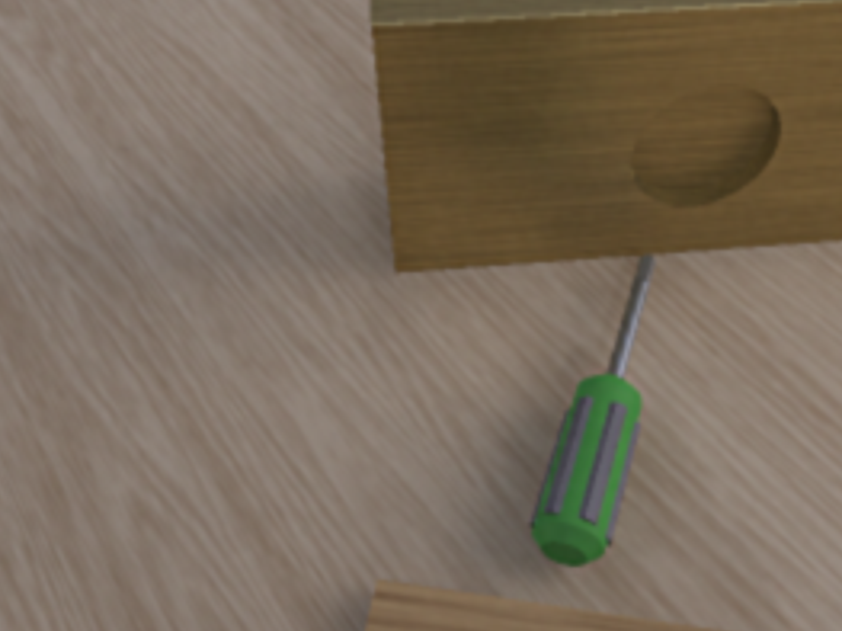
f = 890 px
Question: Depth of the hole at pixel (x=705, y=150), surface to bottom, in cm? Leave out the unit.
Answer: 0.7

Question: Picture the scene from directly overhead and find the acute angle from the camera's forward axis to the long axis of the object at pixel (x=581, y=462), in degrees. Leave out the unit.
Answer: 23

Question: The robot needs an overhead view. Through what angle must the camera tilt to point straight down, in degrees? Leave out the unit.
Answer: 41

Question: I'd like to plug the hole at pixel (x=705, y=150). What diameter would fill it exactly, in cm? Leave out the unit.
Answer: 3.8

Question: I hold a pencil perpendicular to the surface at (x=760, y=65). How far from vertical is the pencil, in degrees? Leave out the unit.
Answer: 90

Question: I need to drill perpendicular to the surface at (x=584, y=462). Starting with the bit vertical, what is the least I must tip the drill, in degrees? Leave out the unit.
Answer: 8

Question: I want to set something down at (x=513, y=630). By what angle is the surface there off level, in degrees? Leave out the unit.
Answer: 0

